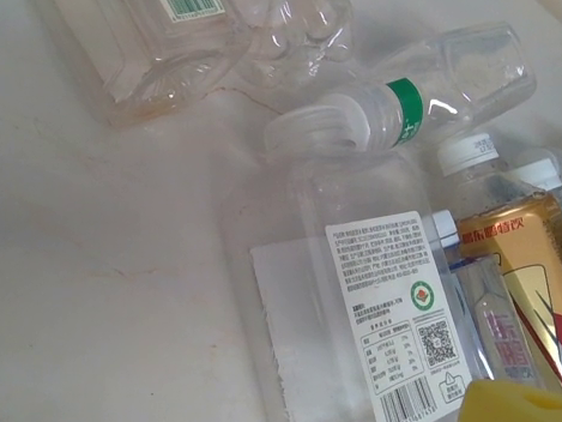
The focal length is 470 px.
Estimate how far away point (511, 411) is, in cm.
7.7
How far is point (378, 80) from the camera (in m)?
0.241
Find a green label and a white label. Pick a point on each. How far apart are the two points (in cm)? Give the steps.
Green label: at (405, 91), depth ~ 24.0 cm
White label: at (409, 344), depth ~ 19.0 cm
Offset in the image plane ~ 11.8 cm
Depth offset = 24.0 - 19.0 = 5.0 cm
Total distance = sqrt(offset in the image plane**2 + depth offset**2) = sqrt(11.8**2 + 5.0**2) = 12.8 cm
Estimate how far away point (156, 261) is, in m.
0.199
